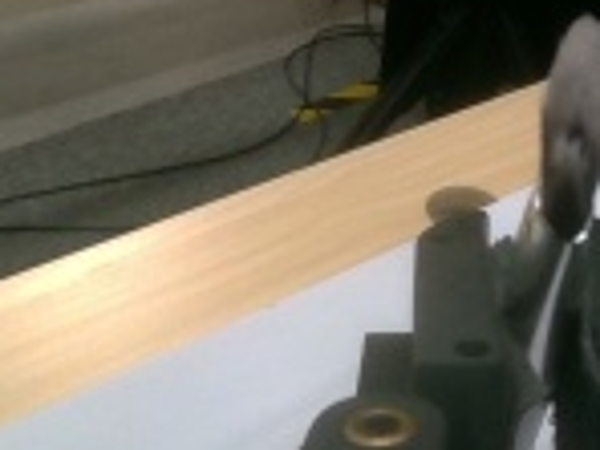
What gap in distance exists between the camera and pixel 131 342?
426mm

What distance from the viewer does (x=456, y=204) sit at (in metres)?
0.519

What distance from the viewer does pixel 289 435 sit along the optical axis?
0.360 m

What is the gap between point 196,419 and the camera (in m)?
0.365

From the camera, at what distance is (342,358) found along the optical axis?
0.392 meters

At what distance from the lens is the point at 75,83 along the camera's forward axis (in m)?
1.768

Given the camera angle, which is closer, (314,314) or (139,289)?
(314,314)

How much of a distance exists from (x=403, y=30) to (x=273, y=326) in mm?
1167

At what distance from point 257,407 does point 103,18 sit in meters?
1.640

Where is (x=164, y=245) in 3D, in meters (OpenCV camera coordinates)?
(-0.069, 0.011, 0.479)

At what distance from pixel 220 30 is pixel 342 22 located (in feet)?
1.010

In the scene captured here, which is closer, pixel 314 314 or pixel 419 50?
pixel 314 314

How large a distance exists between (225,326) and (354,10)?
1.790 m

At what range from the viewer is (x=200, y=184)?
162.9 cm

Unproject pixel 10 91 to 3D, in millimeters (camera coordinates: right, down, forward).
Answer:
(-519, -245, 1712)

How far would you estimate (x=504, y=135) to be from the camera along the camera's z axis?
578mm

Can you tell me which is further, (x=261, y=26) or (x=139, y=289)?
(x=261, y=26)
